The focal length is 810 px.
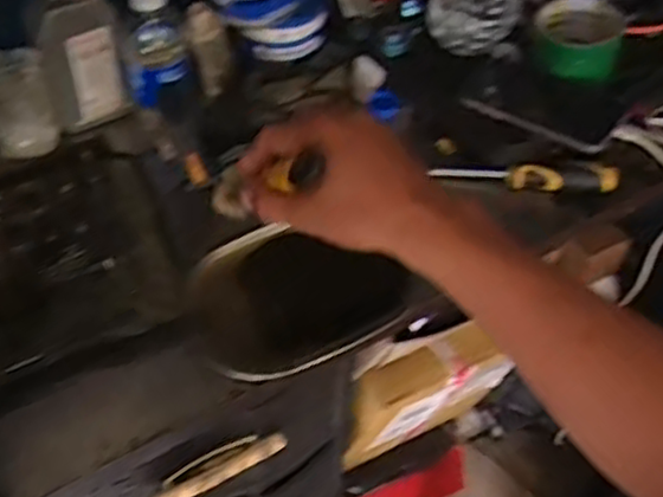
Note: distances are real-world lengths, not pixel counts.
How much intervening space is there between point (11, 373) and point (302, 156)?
358 mm

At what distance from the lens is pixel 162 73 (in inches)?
31.87

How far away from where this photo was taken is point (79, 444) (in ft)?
2.133

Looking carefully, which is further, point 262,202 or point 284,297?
point 284,297

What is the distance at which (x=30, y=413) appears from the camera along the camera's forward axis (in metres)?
0.660

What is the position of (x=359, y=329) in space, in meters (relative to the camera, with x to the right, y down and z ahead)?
(0.023, 0.070, 0.689)

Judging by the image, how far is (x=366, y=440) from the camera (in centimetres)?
110.5

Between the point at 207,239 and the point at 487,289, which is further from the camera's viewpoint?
the point at 207,239

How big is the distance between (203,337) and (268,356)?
2.51 inches

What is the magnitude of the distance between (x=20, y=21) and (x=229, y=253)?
30.1cm

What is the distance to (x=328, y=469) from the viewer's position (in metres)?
1.016

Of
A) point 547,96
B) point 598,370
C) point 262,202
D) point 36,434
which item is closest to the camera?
point 598,370

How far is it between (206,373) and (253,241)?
125mm

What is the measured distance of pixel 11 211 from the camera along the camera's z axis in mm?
777

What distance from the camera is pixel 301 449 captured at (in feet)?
2.830

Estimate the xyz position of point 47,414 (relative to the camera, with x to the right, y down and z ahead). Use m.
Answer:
(-0.239, 0.140, 0.662)

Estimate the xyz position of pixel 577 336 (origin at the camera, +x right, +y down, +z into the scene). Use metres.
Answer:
(0.133, 0.048, 0.443)

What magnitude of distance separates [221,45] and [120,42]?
11.1 centimetres

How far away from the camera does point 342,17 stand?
90.2 centimetres

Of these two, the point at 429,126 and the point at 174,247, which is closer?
the point at 174,247

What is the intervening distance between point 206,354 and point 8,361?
172mm

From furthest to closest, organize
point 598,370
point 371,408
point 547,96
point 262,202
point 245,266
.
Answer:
1. point 371,408
2. point 547,96
3. point 245,266
4. point 262,202
5. point 598,370

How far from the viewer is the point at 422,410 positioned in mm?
1146
